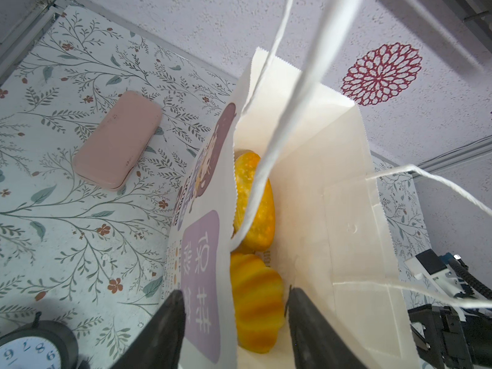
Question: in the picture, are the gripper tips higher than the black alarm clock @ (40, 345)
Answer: Yes

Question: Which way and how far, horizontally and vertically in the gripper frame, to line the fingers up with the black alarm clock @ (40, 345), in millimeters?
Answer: Left: 208 millimeters, down: 154 millimeters

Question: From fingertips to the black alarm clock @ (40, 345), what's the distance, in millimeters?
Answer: 266 millimeters

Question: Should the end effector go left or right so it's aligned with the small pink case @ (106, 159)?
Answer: Left

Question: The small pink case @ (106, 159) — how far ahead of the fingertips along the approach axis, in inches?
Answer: 9.2 inches

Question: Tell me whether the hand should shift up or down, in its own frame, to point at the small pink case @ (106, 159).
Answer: Down

